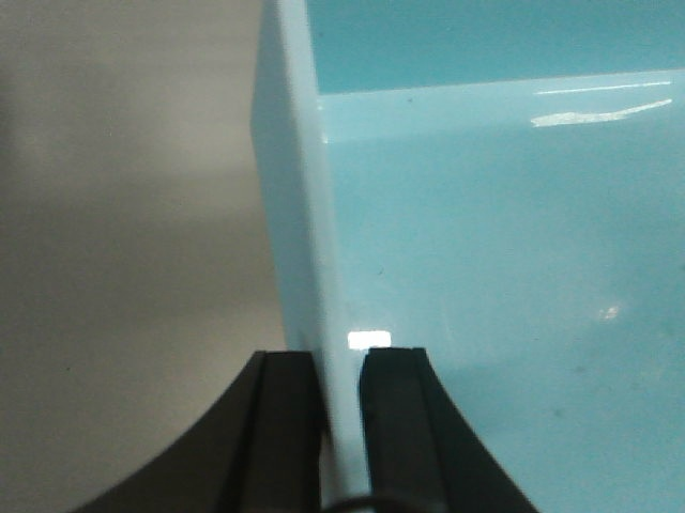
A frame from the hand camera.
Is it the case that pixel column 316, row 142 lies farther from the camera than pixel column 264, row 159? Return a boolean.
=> false
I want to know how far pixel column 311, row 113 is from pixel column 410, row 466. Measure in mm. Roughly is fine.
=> 58mm
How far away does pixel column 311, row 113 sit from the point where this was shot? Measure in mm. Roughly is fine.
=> 92mm
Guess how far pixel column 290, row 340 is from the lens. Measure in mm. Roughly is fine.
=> 148mm
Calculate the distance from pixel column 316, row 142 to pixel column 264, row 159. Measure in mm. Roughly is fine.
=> 78mm
